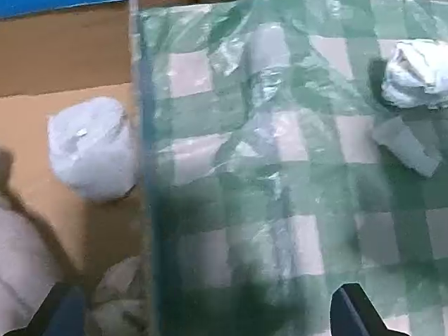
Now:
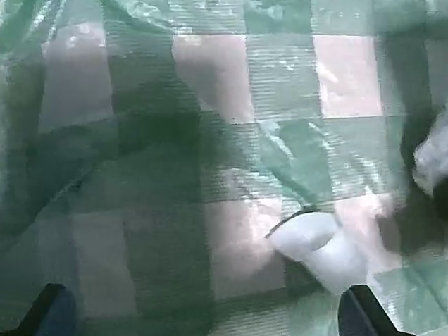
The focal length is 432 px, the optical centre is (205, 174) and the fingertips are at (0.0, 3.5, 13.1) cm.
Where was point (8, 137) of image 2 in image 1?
[227, 81]
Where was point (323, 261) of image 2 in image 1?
[404, 146]
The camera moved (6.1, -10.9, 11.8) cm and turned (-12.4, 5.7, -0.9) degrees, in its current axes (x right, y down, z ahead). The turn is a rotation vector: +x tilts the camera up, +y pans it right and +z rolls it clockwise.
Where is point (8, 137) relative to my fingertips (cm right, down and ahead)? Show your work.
In image 1: (227, 81)
Lens distortion: too large to triangulate
Depth by eye ≈ 14.6 cm
Right of the camera ≈ -7.2 cm
Down from the camera ≈ -1.3 cm
From the fingertips = (right, down, depth) − fingertips = (-7.2, -1.3, 14.6) − (0.0, 3.5, 13.1) = (-7.2, -4.8, 1.5) cm
Between the fingers? no
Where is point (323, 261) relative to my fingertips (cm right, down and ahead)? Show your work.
In image 1: (404, 146)
Lens distortion: significant, but it mostly cancels in the depth
Without the rotation = (404, 146) rotated by (12.4, -5.7, 0.9) degrees = (361, 55)
Disparity in y = 55 − 261 = -206 px
Pixels from centre = 55 − 174 = -119 px
Depth = (focal length × move down − pixels from centre × move ahead) / disparity = (432 × (-10.9) − (-119) × 11.8) / (-206) = (-4708.8 − (-1404.2)) / (-206) = -3304.6 / (-206) = 16.0 cm
Right of the camera ≈ 4.6 cm
Down from the camera ≈ 3.4 cm
From the fingertips = (right, down, depth) − fingertips = (4.6, 3.4, 16.0) − (0.0, 3.5, 13.1) = (4.6, -0.1, 2.9) cm
Between the fingers? no
